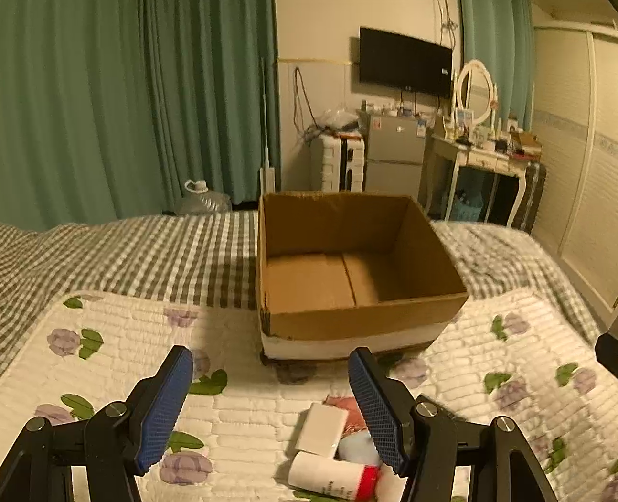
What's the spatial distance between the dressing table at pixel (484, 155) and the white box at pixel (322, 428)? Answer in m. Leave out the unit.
2.046
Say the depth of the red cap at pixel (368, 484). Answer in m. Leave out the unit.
0.186
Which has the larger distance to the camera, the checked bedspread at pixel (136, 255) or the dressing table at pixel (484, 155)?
dressing table
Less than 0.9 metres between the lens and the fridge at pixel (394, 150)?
no
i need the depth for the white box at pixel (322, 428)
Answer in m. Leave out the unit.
0.246
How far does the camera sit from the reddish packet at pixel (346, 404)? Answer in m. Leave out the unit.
0.284
